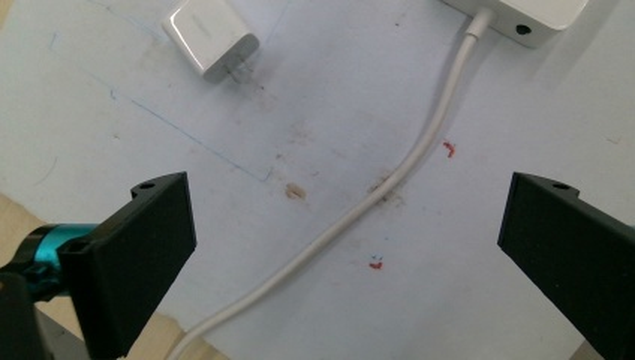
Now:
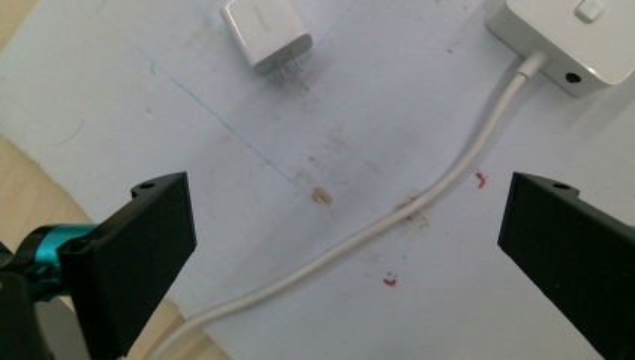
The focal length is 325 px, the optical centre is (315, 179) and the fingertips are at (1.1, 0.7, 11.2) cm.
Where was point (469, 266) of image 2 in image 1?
[452, 237]
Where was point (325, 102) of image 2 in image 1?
[283, 98]
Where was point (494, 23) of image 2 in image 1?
out of view
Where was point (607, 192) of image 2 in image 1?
[578, 138]
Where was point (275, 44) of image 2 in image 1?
[220, 49]
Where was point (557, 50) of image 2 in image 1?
[501, 4]
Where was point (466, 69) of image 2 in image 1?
[416, 40]
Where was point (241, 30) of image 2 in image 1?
[187, 41]
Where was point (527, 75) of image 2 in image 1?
[477, 35]
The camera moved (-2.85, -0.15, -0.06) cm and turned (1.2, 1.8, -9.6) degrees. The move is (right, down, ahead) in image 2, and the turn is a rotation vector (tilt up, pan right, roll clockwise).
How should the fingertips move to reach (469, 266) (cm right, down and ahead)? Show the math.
Match in image 1: (452, 237)
Lens distortion: small
Corrected for the turn = (452, 237) rotated by (-1.2, -1.8, 9.6) degrees = (429, 264)
Disparity in x = 429 - 469 = -40 px
Pixels from centre = 429 - 315 = 114 px
Depth = (focal length * move right - pixels from centre * move ahead) / disparity = (325 * (-2.85) - 114 * (-0.06)) / (-40) = (-926.25 - (-6.84)) / (-40) = -919.41 / (-40) = 23.0 cm
Right of the camera = (x - centre x) * depth / focal length = (469 - 315) * 23.0 / 325 = 10.9 cm
Down from the camera = (y - centre y) * depth / focal length = (266 - 179) * 23.0 / 325 = 6.2 cm
From the fingertips = (right, down, depth) - fingertips = (10.9, 6.2, 23.0) - (1.1, 0.7, 11.2) = (9.8, 5.5, 11.8) cm
Is that point where the fingertips would close? no
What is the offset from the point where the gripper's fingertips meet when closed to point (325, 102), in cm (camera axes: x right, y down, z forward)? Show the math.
Match in image 1: (283, 98)
Lens distortion: small
Corrected for the turn = (283, 98) rotated by (-1.2, -1.8, 9.6) degrees = (286, 100)
Disparity in x = 286 - 325 = -39 px
Pixels from centre = 286 - 315 = -29 px
Depth = (focal length * move right - pixels from centre * move ahead) / disparity = (325 * (-2.85) - (-29) * (-0.06)) / (-39) = (-926.25 - 1.74) / (-39) = -927.99 / (-39) = 23.8 cm
Right of the camera = (x - centre x) * depth / focal length = (325 - 315) * 23.8 / 325 = 0.7 cm
Down from the camera = (y - centre y) * depth / focal length = (102 - 179) * 23.8 / 325 = -5.6 cm
From the fingertips = (right, down, depth) - fingertips = (0.7, -5.6, 23.8) - (1.1, 0.7, 11.2) = (-0.4, -6.3, 12.6) cm
Is that point where the fingertips would close? no
